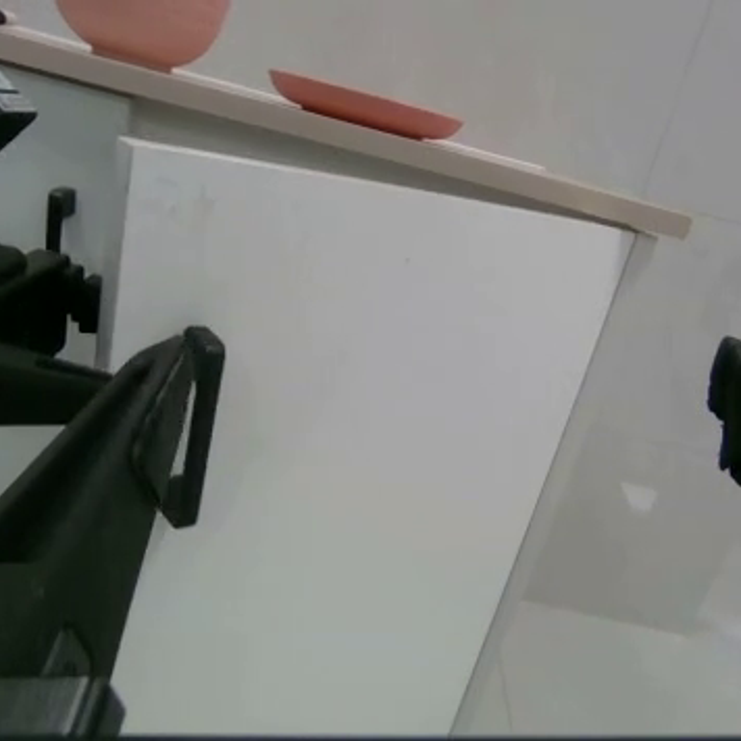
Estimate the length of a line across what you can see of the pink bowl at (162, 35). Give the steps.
Actual size ≈ 10.7 cm
Endpoints: (78, 35), (217, 35)
Size in pixels = 217 - 78 = 139 px
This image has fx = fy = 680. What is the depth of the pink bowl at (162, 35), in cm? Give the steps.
Distance from the camera = focal length * actual size / size in pixels = 680 * 10.7 / 139 = 52.3 cm
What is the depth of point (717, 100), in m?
1.026
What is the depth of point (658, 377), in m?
1.189
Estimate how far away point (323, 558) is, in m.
0.624
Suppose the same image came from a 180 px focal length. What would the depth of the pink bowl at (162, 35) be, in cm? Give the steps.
Distance from the camera = focal length * actual size / size in pixels = 180 * 10.7 / 139 = 13.9 cm
